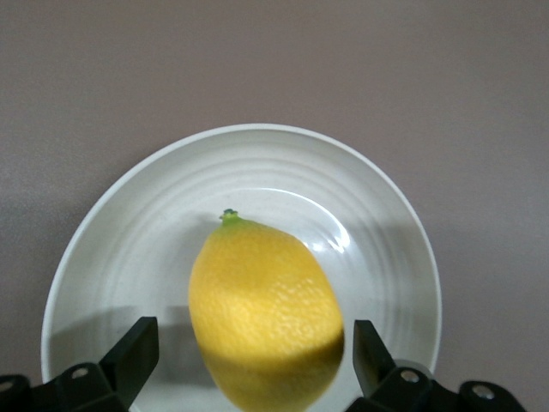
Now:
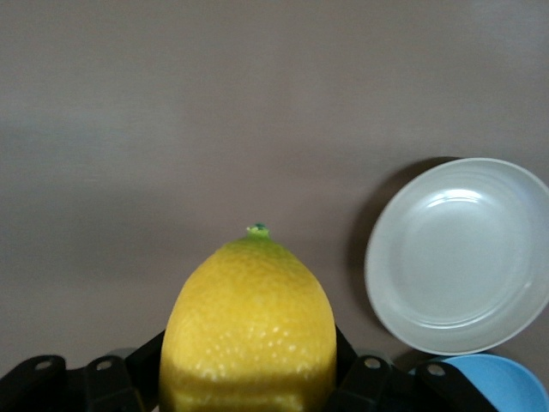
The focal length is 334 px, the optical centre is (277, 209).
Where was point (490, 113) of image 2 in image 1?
[301, 72]
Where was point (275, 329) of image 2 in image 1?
moved
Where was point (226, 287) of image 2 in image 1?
moved
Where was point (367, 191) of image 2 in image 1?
[79, 194]
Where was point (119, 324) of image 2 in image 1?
out of view
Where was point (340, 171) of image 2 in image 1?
[13, 151]
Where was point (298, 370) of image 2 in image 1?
moved
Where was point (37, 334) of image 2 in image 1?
out of view
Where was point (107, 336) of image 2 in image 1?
out of view
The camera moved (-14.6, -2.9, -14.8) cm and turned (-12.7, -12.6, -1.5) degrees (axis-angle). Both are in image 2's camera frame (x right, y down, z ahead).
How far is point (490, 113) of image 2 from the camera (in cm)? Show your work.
Match in image 1: (301, 72)
Lens distortion: small
Without the rotation = (301, 72) rotated by (12.7, 12.6, 1.5) degrees = (392, -33)
Disparity in y = -33 - 113 = -146 px
Pixels from centre = -33 - 209 = -242 px
Depth = (focal length × move down - pixels from centre × move ahead) / disparity = (334 × (-2.9) - (-242) × (-14.8)) / (-146) = (-968.6 - 3581.6) / (-146) = -4550.2 / (-146) = 31.2 cm
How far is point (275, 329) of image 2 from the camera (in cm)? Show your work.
Match in image 1: it moved, so can't triangulate
Depth ≈ 9.8 cm
